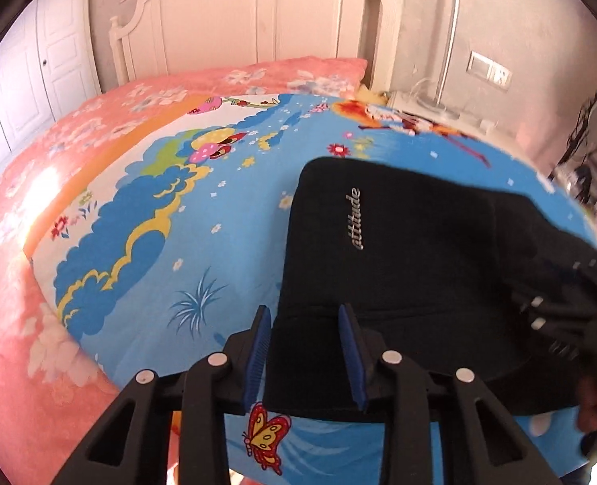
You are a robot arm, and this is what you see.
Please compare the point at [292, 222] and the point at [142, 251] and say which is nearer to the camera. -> The point at [292, 222].
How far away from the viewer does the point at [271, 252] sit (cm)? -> About 21.5 cm.
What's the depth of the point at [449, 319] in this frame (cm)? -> About 12.6 cm.
